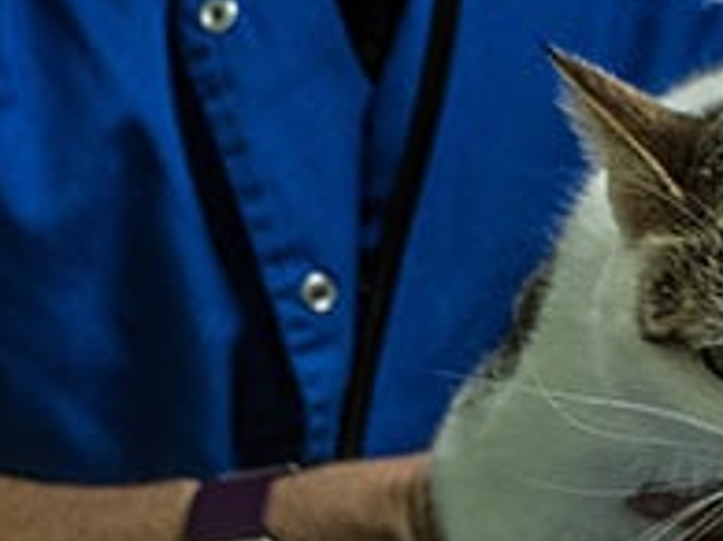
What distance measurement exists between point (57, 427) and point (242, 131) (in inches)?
5.4

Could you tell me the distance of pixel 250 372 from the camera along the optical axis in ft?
3.44

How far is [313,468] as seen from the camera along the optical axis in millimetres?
969

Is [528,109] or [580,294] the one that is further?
[528,109]

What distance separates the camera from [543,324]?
94 centimetres

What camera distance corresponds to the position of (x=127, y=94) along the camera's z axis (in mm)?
1019

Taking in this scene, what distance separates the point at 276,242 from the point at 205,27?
90 mm

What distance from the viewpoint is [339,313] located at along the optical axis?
3.39 feet

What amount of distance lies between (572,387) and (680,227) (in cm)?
7

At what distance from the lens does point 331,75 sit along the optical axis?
3.50 feet

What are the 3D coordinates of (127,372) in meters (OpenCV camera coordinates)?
(-0.09, 0.04, 1.02)

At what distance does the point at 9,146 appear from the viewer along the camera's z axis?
990 millimetres

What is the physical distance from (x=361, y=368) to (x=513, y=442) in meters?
0.14

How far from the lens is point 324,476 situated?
0.95 m

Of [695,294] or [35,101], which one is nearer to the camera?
[695,294]

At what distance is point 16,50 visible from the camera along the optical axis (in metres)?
1.01

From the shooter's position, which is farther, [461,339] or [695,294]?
[461,339]

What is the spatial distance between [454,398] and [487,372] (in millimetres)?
60

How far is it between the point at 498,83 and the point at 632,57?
86mm

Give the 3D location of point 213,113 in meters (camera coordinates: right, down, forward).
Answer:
(-0.06, -0.06, 1.04)

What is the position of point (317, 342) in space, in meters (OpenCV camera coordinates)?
(-0.02, 0.03, 1.03)
